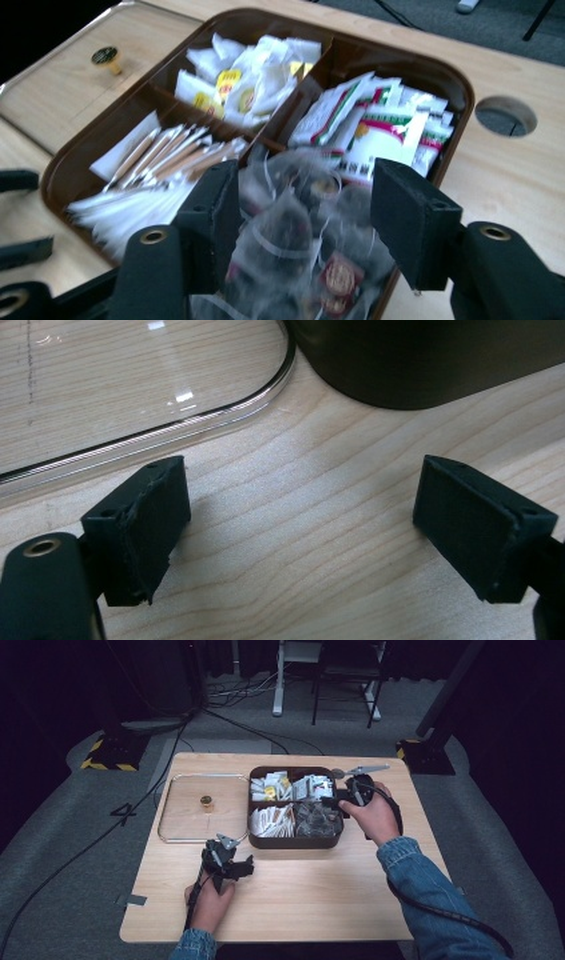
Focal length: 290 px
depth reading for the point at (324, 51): 277 millimeters.
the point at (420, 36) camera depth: 333 millimeters.
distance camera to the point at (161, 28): 403 millimeters.
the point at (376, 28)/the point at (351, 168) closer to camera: The point at (351, 168).
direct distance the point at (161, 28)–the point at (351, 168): 346 millimeters.
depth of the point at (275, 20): 290 millimeters.
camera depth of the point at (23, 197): 287 millimeters.
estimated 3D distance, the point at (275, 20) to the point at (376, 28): 135 millimeters.
